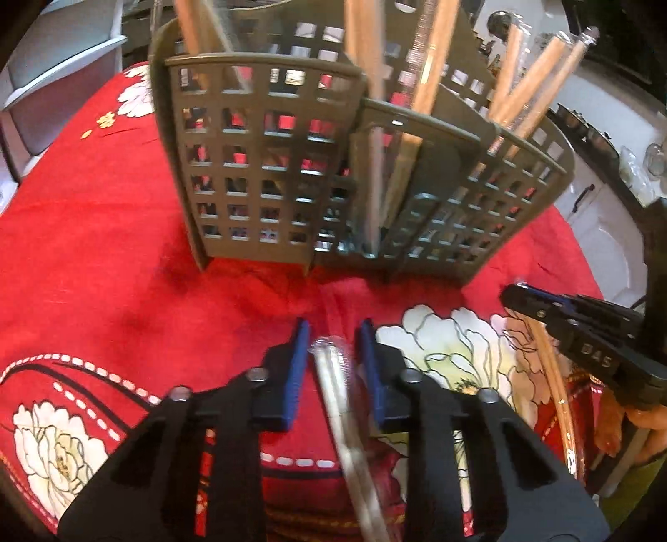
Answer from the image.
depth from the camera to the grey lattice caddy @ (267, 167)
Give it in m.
approx. 0.085 metres
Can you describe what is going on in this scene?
A gripper's two jaws are positioned on either side of a slim, clear-wrapped stick above a covered table. Behind it stands a holder with more wrapped sticks in it, and at the right a hand is near a second black gripper. A counter with kitchenware is visible in the background.
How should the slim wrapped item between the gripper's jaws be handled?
Grip it gently around its narrow body so the clear wrapper doesn't tear or slip.
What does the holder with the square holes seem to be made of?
Molded plastic
